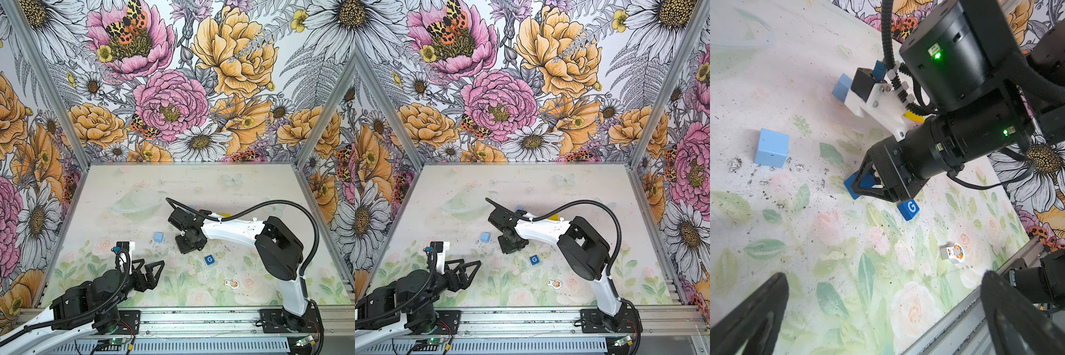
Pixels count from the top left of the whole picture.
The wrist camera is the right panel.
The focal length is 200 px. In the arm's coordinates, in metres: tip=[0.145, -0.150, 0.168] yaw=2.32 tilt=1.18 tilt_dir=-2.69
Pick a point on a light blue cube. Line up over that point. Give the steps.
Light blue cube: pixel (771, 152)
Where the gripper would land: (790, 306)
Gap right in the picture ≈ -0.063 m
Gap up in the picture ≈ 0.135 m
Picture right, in the arm's axes = (cos(yaw), sin(yaw)) = (cos(2.32), sin(2.32)) = (-0.681, 0.732)
Picture up, in the arm's axes = (-sin(yaw), cos(yaw)) = (-0.732, -0.681)
Move = gap right × picture right + gap up × picture up = -0.063 × (-0.681, 0.732) + 0.135 × (-0.732, -0.681) = (-0.056, -0.138) m
Target = tip + move = (0.145, -0.150) + (-0.056, -0.138) = (0.089, -0.288) m
Length of the move = √((-0.056)² + (-0.138)²) = 0.149 m
Lined up before moving (within 0.02 m)? 0.149 ≥ 0.02, so no
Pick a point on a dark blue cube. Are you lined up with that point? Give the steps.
Dark blue cube: pixel (865, 181)
Where the gripper would land: (790, 306)
Gap right in the picture ≈ 0.061 m
Gap up in the picture ≈ 0.146 m
Picture right, in the arm's axes = (cos(yaw), sin(yaw)) = (cos(2.32), sin(2.32)) = (-0.681, 0.732)
Picture up, in the arm's axes = (-sin(yaw), cos(yaw)) = (-0.732, -0.681)
Move = gap right × picture right + gap up × picture up = 0.061 × (-0.681, 0.732) + 0.146 × (-0.732, -0.681) = (-0.148, -0.055) m
Target = tip + move = (0.145, -0.150) + (-0.148, -0.055) = (-0.003, -0.205) m
Length of the move = √((-0.148)² + (-0.055)²) = 0.158 m
Lined up (within 0.02 m)? 0.158 ≥ 0.02, so no
